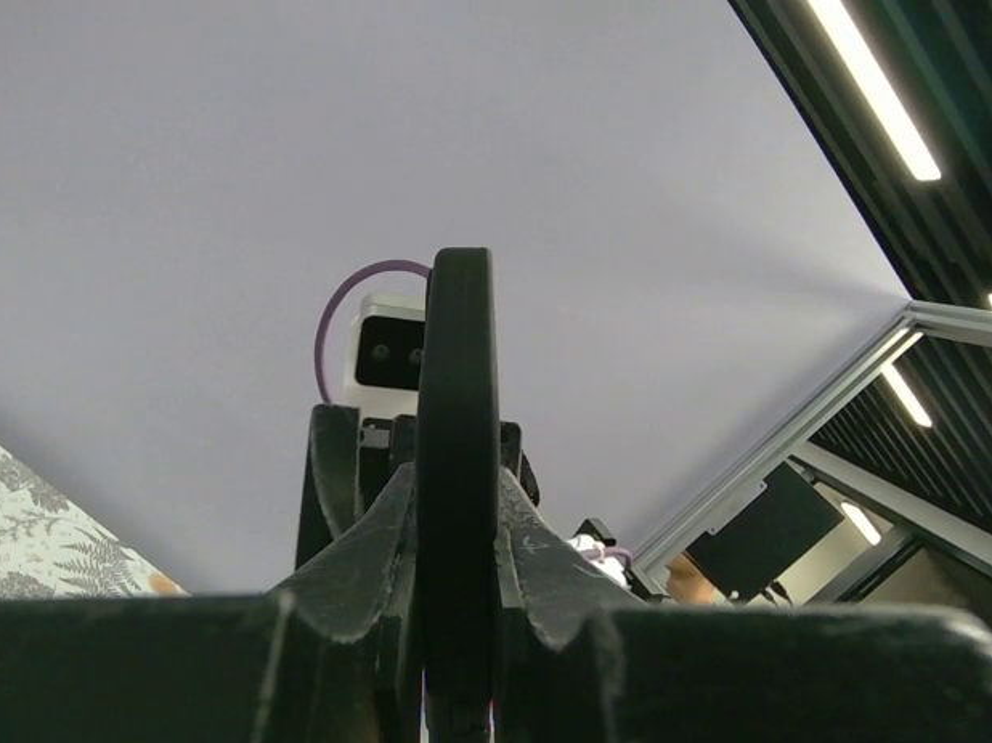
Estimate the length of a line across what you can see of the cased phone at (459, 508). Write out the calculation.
Real size ~ 1.2 cm
Opposite edges: (416, 508), (498, 508)
Size in pixels = 498 - 416 = 82 px
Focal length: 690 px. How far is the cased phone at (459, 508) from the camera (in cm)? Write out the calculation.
Distance from the camera = focal length * real size / size in pixels = 690 * 1.2 / 82 = 10.1 cm
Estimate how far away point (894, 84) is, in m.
2.387
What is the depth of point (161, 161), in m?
0.742
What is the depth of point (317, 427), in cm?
30.6
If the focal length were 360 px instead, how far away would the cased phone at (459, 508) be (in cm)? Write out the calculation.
Distance from the camera = focal length * real size / size in pixels = 360 * 1.2 / 82 = 5.3 cm
